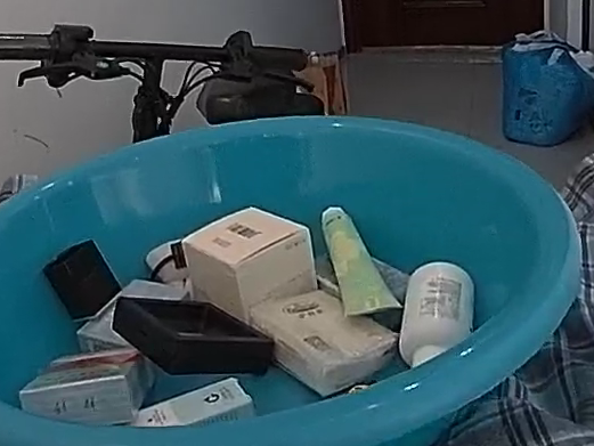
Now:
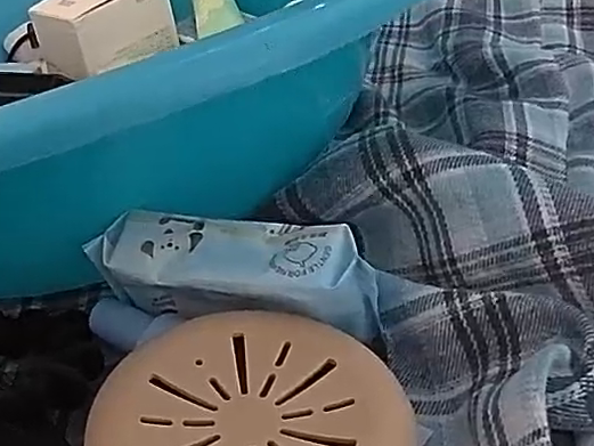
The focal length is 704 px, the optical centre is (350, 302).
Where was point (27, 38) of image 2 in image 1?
[172, 259]
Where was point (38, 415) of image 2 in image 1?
out of view
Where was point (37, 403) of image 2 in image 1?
out of view
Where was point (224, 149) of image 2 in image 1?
[410, 432]
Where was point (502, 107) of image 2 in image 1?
out of view
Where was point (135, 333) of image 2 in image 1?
out of view
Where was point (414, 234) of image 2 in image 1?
out of view
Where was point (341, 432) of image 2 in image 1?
out of view
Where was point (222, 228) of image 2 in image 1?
out of view
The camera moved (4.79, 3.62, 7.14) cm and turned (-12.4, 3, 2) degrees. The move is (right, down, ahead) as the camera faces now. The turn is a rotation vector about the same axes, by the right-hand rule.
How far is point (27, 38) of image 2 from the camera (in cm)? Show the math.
Same point in image 1: (172, 259)
Lens distortion: too large to triangulate
Depth by eye: about 37.6 cm
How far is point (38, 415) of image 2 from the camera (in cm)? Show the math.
Same point in image 1: out of view, so can't triangulate
Depth by eye: about 17.7 cm
